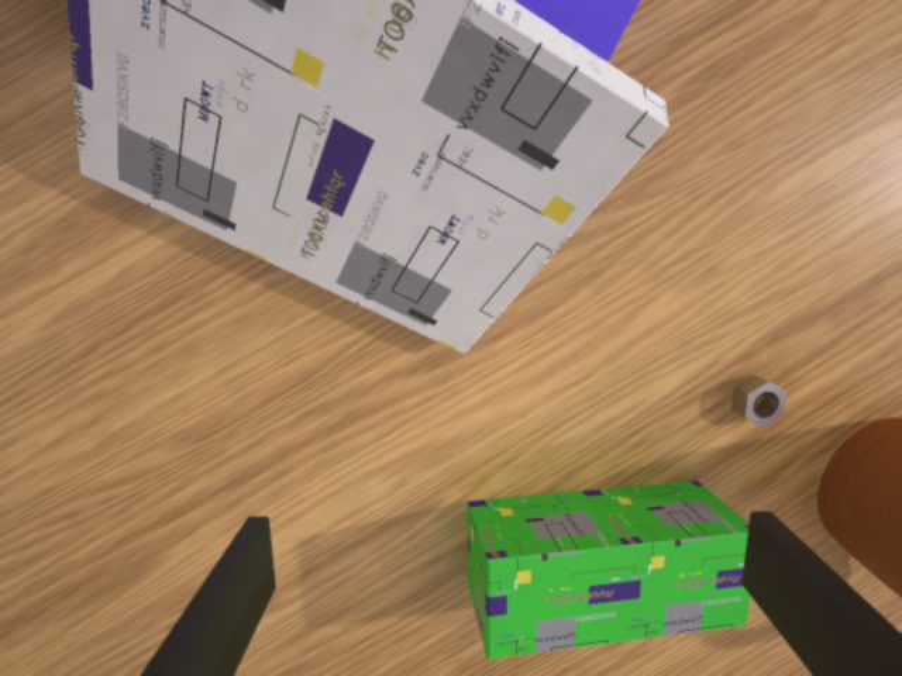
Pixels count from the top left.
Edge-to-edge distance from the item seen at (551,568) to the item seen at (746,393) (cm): 3.7
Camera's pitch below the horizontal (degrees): 75
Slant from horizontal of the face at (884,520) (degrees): 86
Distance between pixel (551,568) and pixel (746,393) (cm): 11.9
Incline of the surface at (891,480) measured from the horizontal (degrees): 86
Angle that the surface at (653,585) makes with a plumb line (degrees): 90
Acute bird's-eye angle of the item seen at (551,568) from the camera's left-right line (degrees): 1
